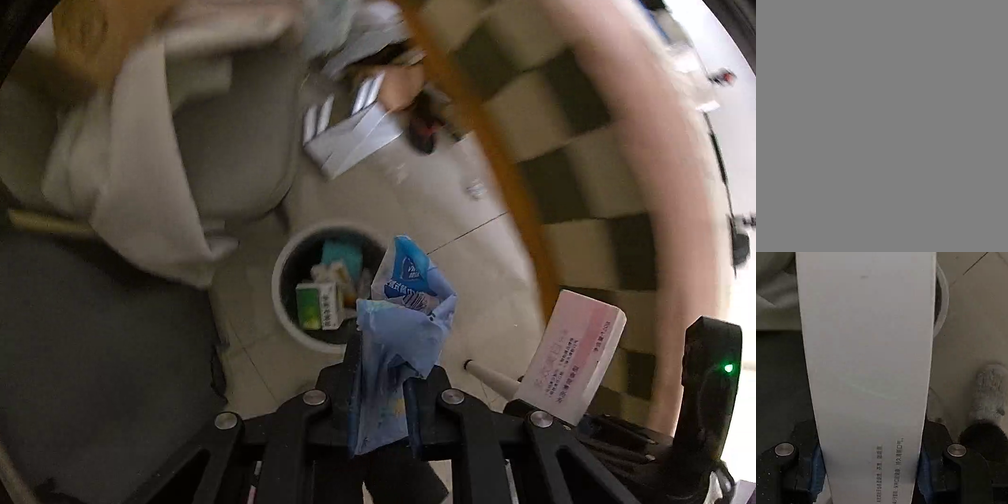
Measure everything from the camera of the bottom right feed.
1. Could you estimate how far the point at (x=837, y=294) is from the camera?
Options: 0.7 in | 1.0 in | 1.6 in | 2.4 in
2.4 in
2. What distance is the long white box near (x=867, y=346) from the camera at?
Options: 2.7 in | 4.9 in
2.7 in
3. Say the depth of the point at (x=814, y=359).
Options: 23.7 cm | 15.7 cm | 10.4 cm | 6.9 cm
6.9 cm
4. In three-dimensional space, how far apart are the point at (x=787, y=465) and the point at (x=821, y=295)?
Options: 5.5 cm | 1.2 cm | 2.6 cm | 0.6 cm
5.5 cm
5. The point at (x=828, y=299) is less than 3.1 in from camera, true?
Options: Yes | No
Yes
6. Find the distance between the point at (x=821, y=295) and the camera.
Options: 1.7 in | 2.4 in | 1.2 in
2.4 in
